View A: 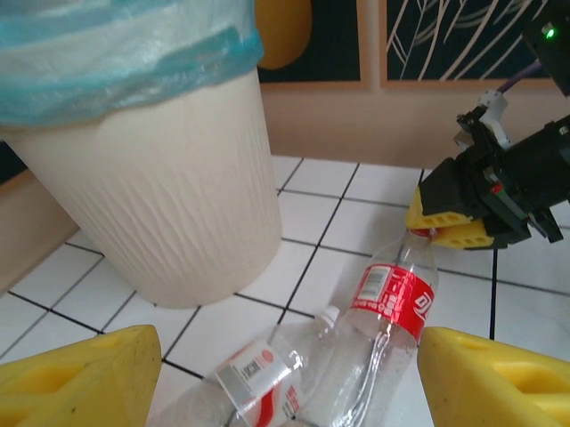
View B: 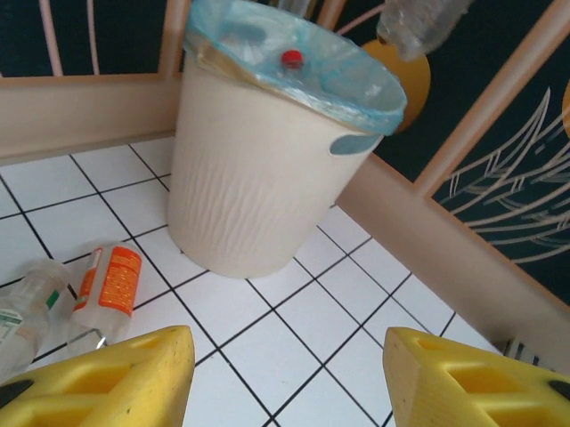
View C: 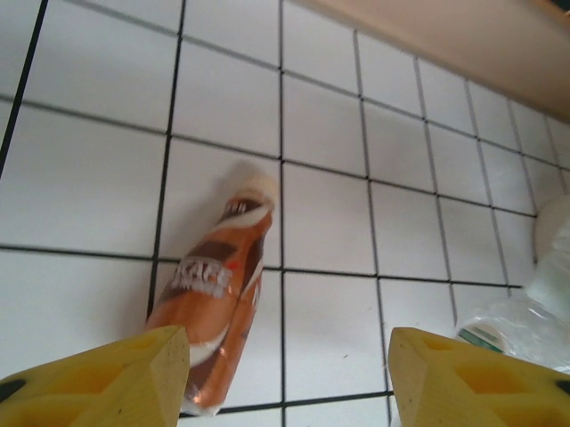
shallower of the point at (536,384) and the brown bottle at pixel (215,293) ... The point at (536,384).
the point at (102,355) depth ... 74 mm.
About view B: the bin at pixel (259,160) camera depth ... 363 mm.
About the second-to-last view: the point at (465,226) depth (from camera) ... 643 mm.
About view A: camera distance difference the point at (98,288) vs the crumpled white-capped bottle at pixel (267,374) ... 195 mm.
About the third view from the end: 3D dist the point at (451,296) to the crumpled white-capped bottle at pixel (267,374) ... 211 mm.
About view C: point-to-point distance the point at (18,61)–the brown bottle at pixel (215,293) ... 215 mm.
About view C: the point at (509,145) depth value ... 512 mm.
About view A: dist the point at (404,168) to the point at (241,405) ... 418 mm.
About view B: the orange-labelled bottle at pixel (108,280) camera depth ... 376 mm.
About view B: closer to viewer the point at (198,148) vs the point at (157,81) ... The point at (198,148).
